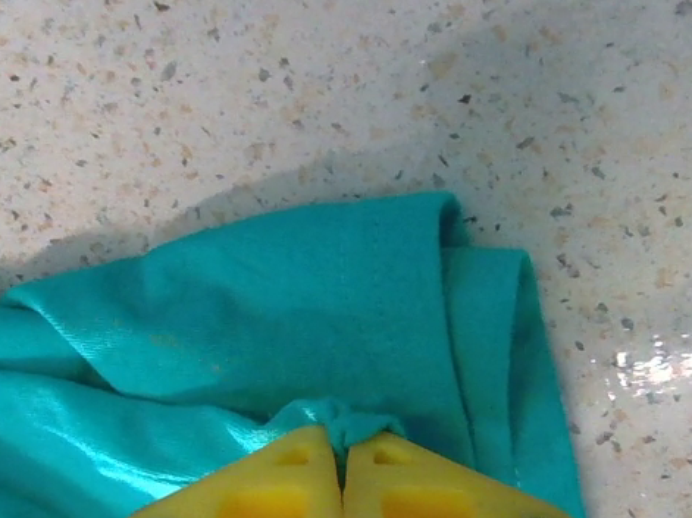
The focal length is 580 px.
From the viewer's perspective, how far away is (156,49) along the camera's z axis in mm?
115

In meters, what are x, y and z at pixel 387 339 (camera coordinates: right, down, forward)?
(0.007, 0.015, 0.105)

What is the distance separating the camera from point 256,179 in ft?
0.384

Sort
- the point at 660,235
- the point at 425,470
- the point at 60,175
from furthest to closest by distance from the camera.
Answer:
1. the point at 60,175
2. the point at 660,235
3. the point at 425,470

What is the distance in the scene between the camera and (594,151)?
0.101 metres

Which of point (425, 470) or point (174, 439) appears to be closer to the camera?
point (425, 470)

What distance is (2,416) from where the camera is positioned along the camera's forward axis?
12.8 centimetres

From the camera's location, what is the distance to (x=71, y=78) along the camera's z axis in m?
0.121

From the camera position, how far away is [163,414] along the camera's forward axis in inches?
4.61

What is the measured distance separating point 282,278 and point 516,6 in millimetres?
64

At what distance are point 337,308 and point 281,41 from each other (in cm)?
5.2

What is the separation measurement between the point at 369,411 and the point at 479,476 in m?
0.035

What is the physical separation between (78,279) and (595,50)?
0.364ft

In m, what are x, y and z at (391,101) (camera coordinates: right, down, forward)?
(0.008, -0.029, 0.107)

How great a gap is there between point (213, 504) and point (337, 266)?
49 mm

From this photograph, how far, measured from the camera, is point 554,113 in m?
0.101

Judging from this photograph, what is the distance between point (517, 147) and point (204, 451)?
8.3cm

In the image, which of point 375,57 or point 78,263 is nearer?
point 375,57

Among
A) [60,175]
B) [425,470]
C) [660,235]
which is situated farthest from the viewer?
[60,175]

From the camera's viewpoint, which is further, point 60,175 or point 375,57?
point 60,175

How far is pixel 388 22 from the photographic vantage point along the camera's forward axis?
0.103 m

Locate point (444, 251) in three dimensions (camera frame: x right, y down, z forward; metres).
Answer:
(0.018, -0.001, 0.107)

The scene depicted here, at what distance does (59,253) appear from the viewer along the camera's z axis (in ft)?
0.438
